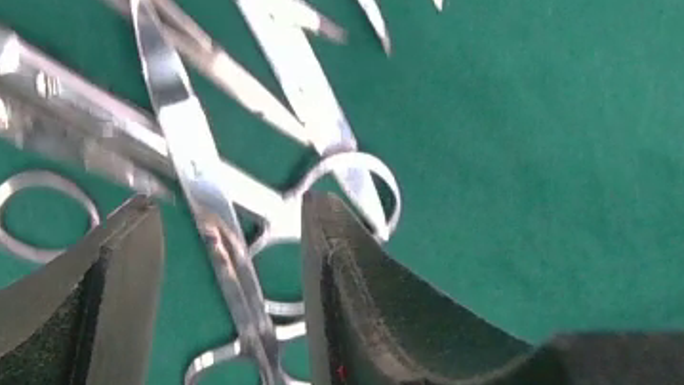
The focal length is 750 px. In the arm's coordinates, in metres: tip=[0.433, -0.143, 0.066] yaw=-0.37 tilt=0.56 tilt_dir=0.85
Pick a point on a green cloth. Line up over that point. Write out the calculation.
Green cloth: pixel (622, 134)
Going straight down, the gripper lands at: (200, 132)
Gap right in the picture ≈ 0.124 m
Gap up in the picture ≈ -0.012 m
Picture right, in the arm's axes = (cos(yaw), sin(yaw)) = (cos(-0.37), sin(-0.37)) = (0.932, -0.362)
Picture up, in the arm's axes = (-sin(yaw), cos(yaw)) = (0.362, 0.932)
Move = gap right × picture right + gap up × picture up = 0.124 × (0.932, -0.362) + (-0.012) × (0.362, 0.932) = (0.111, -0.056) m
Target = tip + move = (0.433, -0.143) + (0.111, -0.056) = (0.544, -0.199) m
Length of the move = √(0.111² + (-0.056)²) = 0.124 m
Lined up already (within 0.02 m)? 0.124 ≥ 0.02, so no
